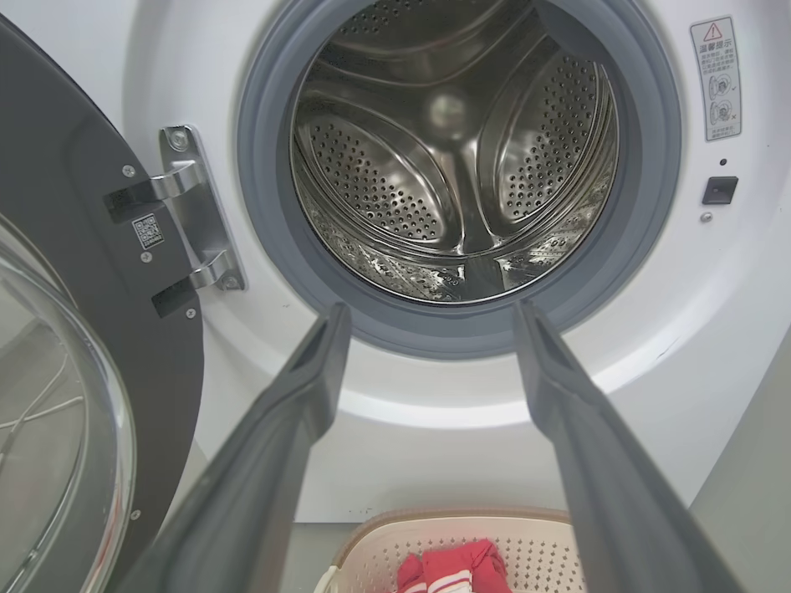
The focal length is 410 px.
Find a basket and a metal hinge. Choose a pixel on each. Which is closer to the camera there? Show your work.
Basket: at (529, 532), depth: about 45.2 cm
Metal hinge: at (184, 191), depth: about 30.4 cm
Compare the depths: 30.4 < 45.2
Closer to the camera: metal hinge
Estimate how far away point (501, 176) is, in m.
0.728
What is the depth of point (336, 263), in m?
0.450
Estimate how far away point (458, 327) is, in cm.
42.9
